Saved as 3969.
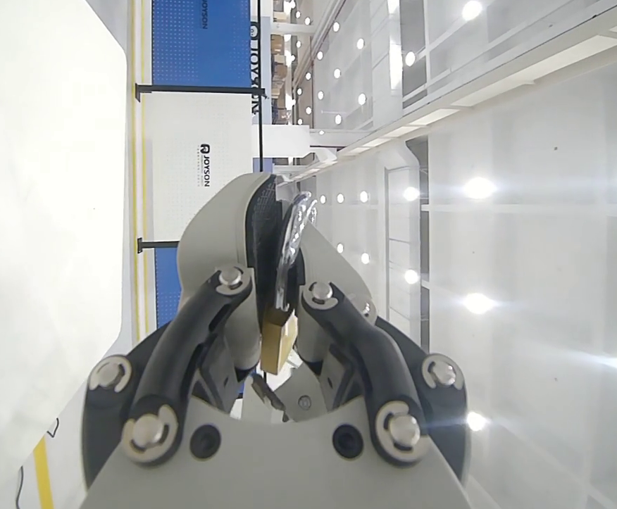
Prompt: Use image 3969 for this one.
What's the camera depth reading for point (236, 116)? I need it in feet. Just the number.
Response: 9.9

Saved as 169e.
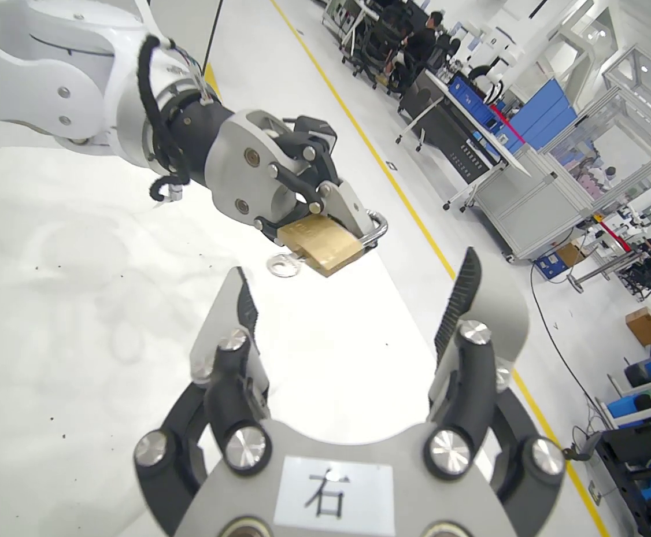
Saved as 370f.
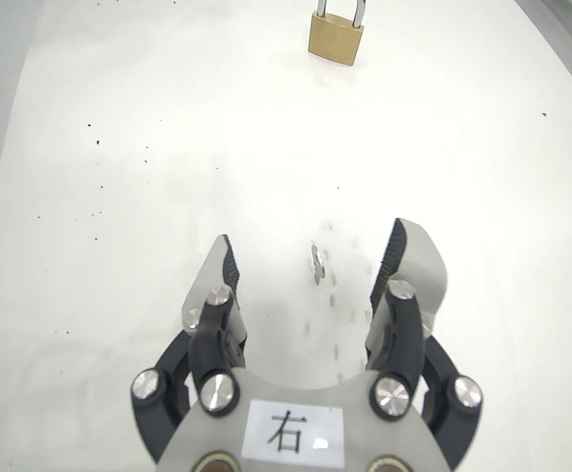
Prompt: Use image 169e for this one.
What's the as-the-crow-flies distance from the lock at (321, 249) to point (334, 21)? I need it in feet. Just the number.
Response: 20.6

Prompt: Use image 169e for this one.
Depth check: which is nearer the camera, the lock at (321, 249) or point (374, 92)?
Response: lock at (321, 249)

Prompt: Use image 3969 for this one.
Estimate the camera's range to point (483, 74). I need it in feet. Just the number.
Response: 20.4

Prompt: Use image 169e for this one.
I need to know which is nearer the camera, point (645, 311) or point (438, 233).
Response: point (438, 233)

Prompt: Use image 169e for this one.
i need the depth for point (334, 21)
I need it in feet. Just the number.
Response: 15.1

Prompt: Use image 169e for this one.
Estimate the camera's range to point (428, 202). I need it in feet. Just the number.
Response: 8.9

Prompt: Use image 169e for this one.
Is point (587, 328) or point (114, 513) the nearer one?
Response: point (114, 513)

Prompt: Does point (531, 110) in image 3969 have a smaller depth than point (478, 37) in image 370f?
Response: No.

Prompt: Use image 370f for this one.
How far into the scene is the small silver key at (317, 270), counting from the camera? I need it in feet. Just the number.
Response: 0.5

